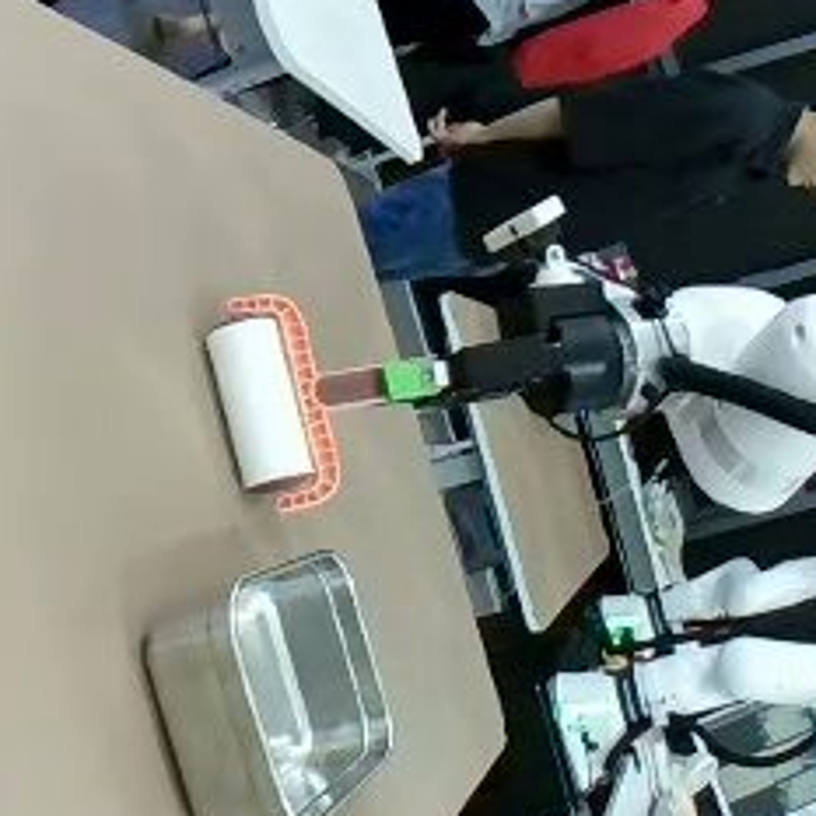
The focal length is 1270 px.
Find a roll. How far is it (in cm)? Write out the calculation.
Location: (250, 355)
Endpoints: (238, 319), (282, 488)
Apparent span = sqrt((282 - 238)^2 + (488 - 319)^2) = 175 px
Real span ≈ 10.6 cm
Distance from the camera = focal length * real span / apparent span = 1270 * 10.6 / 175 = 76.9 cm
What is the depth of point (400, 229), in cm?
218.3
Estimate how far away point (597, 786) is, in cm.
210.4
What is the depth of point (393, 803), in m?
0.870
